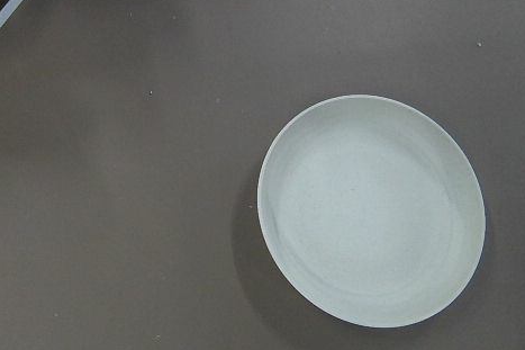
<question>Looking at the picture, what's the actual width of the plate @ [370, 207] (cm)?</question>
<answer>20 cm wide.</answer>
